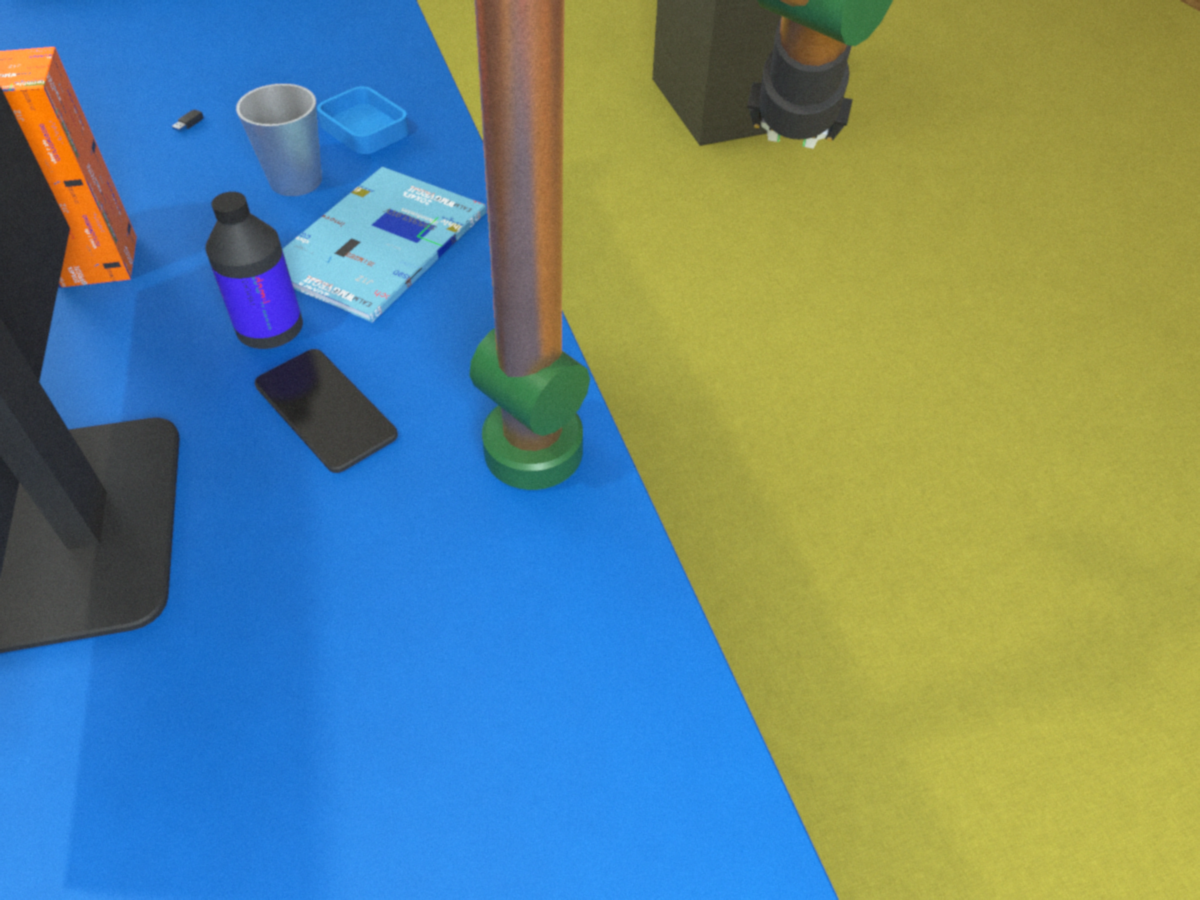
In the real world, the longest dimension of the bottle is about 0.156 m.
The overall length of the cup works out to 0.120 m.
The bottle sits 0.892 m from the camera.
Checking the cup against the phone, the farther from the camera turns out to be the cup.
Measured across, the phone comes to 0.072 m.
